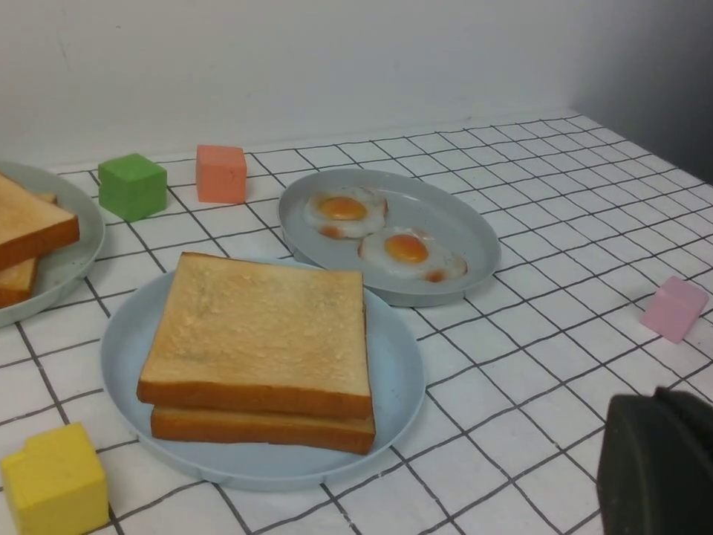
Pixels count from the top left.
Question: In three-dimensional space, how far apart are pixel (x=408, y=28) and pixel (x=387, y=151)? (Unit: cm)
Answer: 12.5

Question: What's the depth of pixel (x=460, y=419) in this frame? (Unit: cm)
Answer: 40.8

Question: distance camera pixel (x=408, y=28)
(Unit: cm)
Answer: 69.1

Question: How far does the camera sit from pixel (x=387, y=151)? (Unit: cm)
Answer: 71.7

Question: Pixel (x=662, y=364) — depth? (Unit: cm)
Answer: 49.6

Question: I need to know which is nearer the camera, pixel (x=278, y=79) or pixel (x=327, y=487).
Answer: pixel (x=327, y=487)

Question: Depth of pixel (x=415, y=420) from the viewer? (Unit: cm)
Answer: 40.0

